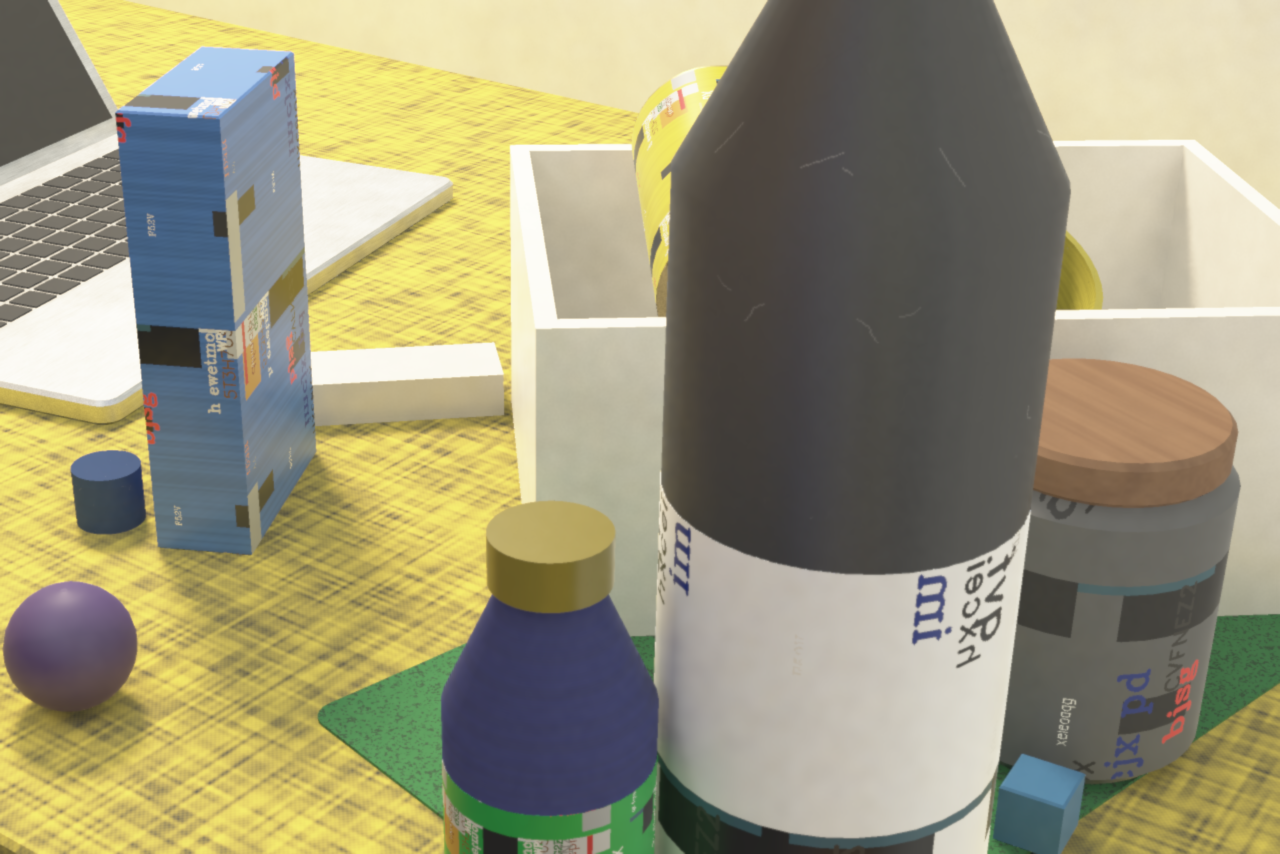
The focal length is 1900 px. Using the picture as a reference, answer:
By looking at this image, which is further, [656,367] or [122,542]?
[122,542]

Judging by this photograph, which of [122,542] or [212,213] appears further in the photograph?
[122,542]

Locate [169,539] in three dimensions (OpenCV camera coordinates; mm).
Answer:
(-180, 43, 730)

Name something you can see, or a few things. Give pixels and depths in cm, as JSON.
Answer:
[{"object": "block", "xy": [407, 384], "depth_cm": 83.3}, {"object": "jar", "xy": [1120, 570], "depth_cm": 56.7}]

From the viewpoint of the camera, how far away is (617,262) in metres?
0.825

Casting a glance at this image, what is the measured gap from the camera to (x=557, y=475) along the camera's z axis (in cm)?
65.0

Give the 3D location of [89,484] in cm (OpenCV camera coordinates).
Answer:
(-21.2, 2.2, 73.2)

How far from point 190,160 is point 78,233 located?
375 millimetres

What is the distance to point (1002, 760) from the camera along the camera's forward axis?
0.608 m

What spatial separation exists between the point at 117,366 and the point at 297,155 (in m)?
0.167

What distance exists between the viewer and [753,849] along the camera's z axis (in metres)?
0.453

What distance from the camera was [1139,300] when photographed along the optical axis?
2.817 feet

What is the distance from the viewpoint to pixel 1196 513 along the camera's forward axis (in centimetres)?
56.8

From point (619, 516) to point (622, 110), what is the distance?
2.195ft

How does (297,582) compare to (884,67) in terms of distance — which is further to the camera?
(297,582)

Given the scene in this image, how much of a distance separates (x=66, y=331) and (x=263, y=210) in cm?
22.4

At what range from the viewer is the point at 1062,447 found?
0.566m

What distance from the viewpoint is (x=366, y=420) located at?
83.7cm
